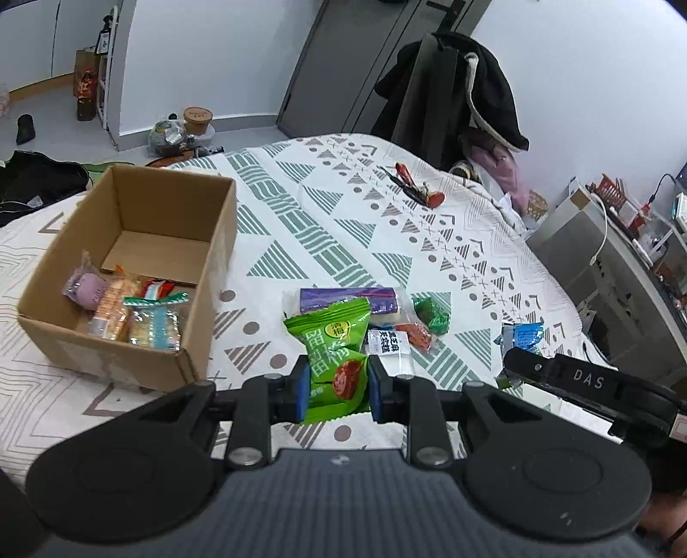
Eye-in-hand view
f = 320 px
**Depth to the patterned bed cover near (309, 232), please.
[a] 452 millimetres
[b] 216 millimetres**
a

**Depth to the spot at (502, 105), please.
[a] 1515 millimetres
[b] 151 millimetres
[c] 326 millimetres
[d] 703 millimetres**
d

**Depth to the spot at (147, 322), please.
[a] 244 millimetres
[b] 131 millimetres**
a

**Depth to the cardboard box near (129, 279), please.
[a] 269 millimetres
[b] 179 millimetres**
a

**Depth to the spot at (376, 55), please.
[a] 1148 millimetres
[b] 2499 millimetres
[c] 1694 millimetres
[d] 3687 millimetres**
a

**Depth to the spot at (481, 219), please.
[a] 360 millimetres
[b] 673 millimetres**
b

